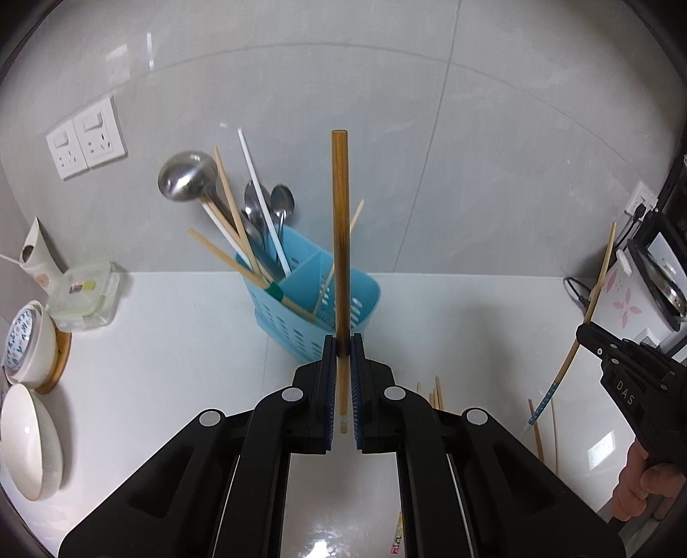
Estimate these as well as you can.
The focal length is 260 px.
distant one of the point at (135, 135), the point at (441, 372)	the point at (441, 372)
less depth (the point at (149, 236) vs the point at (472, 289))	the point at (149, 236)
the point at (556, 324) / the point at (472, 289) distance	217 millimeters
